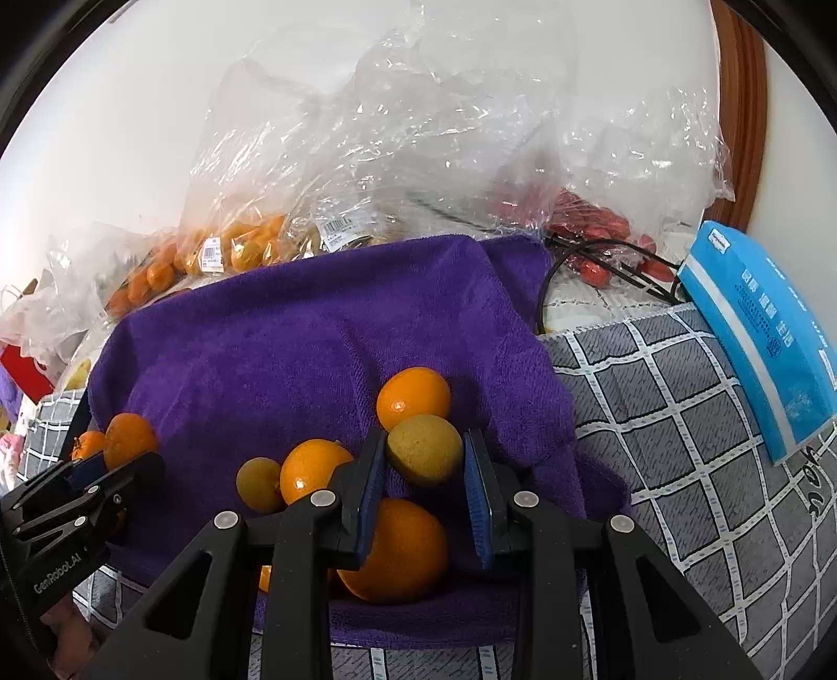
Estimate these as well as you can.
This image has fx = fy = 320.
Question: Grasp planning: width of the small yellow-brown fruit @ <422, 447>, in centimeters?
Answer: 2.6 centimeters.

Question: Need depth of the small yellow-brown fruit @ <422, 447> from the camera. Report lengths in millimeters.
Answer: 105 millimeters.

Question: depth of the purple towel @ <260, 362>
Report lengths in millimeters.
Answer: 191 millimeters.

